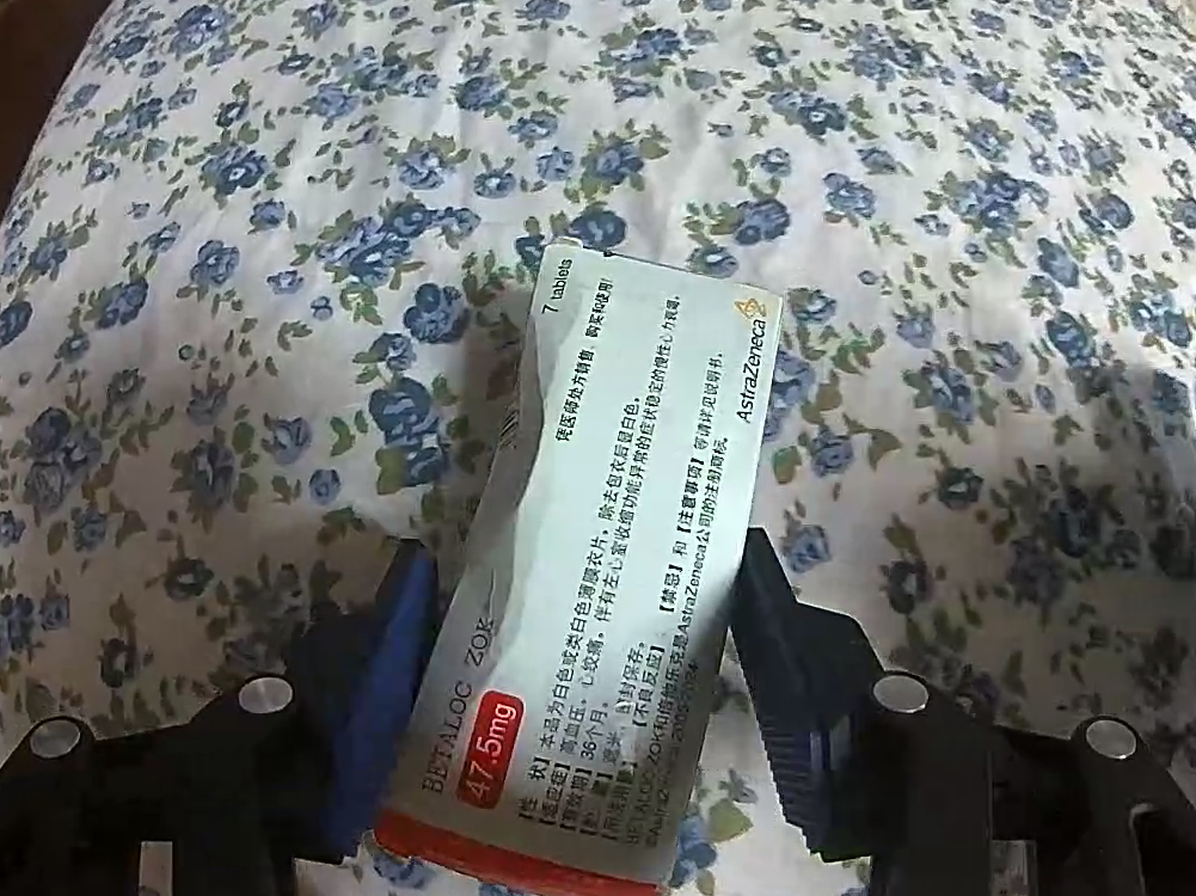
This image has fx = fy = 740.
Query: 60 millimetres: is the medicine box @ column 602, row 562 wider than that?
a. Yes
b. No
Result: b. No
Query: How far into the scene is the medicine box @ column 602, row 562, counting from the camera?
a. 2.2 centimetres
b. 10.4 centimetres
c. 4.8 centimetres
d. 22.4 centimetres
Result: b. 10.4 centimetres
